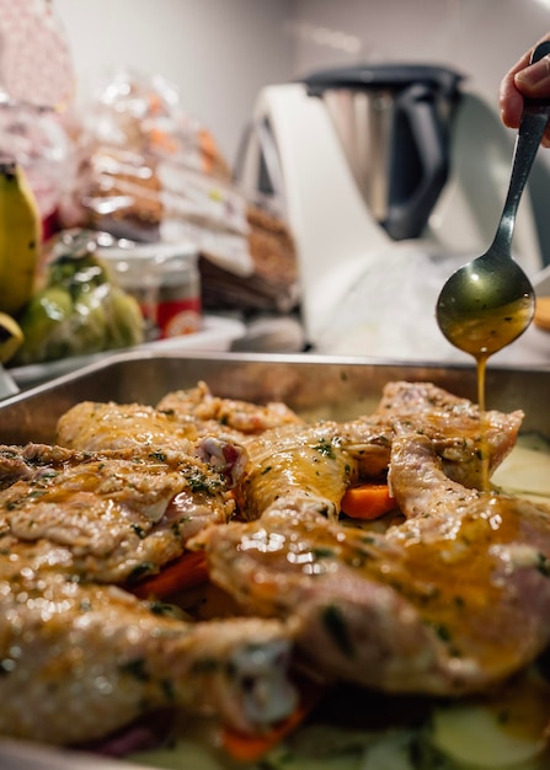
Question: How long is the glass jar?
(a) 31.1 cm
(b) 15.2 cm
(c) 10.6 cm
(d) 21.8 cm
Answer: (c) 10.6 cm

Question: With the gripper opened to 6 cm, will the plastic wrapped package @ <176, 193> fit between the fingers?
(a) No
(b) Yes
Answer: (a) No

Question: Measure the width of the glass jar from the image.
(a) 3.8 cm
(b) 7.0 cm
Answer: (b) 7.0 cm

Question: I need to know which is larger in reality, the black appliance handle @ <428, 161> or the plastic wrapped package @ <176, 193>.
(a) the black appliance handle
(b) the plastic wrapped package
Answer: (b) the plastic wrapped package

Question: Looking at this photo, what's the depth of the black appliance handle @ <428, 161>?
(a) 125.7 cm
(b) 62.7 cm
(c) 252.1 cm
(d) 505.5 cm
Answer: (a) 125.7 cm

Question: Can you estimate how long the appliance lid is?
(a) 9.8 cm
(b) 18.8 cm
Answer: (b) 18.8 cm

